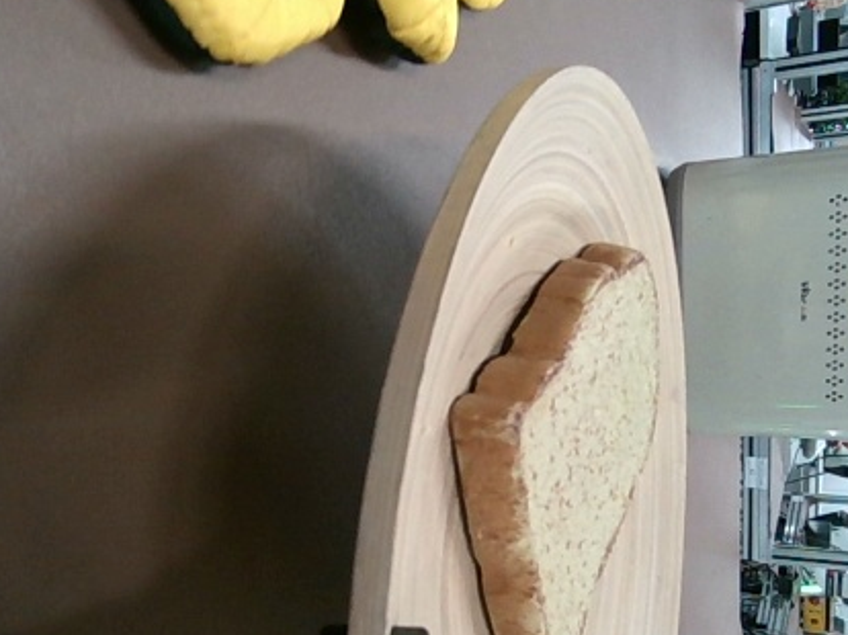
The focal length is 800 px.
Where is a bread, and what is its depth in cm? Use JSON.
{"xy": [570, 459], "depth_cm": 23.3}
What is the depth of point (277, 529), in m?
0.23
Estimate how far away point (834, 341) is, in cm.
64.7
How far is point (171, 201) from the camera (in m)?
0.19
